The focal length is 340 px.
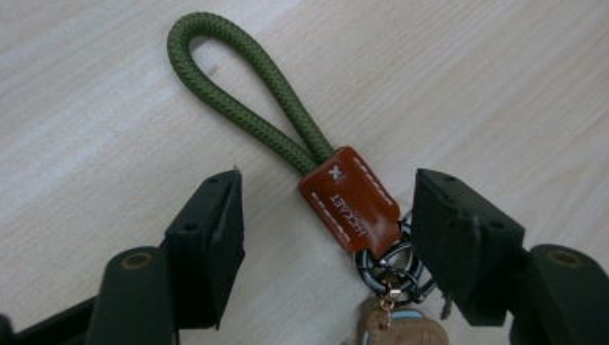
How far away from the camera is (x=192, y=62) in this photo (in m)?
0.108

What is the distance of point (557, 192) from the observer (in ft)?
0.497

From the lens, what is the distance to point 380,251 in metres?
0.122

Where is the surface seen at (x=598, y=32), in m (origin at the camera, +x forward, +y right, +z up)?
(0.154, 0.133, 0.063)

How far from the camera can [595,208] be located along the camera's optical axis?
15.7 cm

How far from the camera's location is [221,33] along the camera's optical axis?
0.110 meters

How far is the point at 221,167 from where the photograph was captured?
11.7 cm

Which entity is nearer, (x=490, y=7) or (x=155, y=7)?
(x=155, y=7)

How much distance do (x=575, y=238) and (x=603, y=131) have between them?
5.1 cm

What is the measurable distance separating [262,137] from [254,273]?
4.8cm

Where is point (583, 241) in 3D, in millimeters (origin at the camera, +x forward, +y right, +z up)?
(155, 127, -31)

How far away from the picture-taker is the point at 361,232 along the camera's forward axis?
119 mm

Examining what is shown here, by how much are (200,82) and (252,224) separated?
5.1 cm

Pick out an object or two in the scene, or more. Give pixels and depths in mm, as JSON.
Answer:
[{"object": "tan charm", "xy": [402, 341], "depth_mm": 129}, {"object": "keychain", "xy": [350, 202], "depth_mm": 117}]

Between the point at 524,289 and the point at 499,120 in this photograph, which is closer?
the point at 524,289

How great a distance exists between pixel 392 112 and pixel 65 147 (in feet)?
0.372

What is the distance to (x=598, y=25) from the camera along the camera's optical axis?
0.505 feet

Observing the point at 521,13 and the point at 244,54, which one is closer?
the point at 244,54
